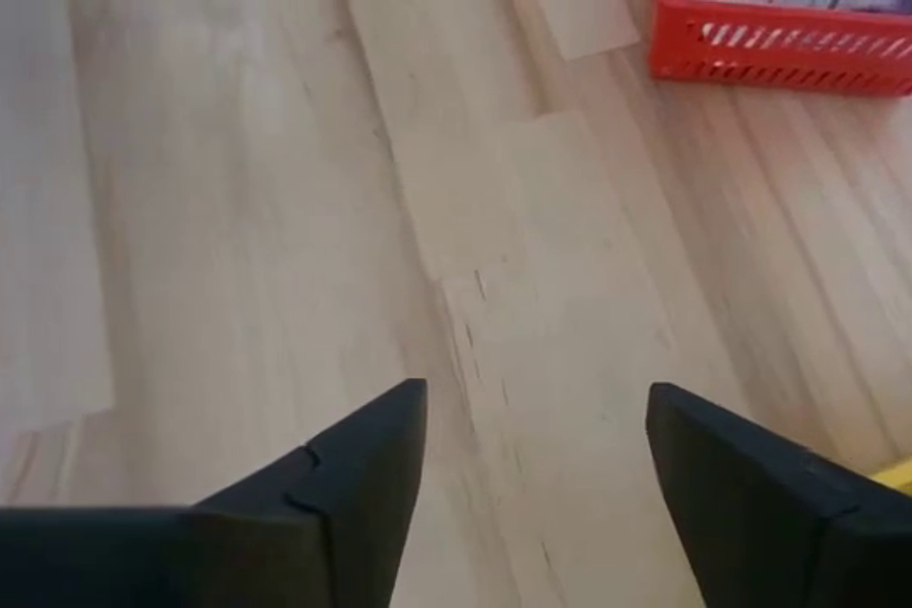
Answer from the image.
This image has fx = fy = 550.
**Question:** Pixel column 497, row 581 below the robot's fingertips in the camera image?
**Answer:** Yes.

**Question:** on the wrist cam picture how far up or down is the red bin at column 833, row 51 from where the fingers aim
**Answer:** Up: 0.076 m.

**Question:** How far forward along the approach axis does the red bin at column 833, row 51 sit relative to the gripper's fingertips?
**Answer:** 0.152 m.

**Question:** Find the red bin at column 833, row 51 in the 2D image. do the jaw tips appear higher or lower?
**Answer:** Lower.

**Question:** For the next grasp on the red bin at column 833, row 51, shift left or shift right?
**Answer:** Right.

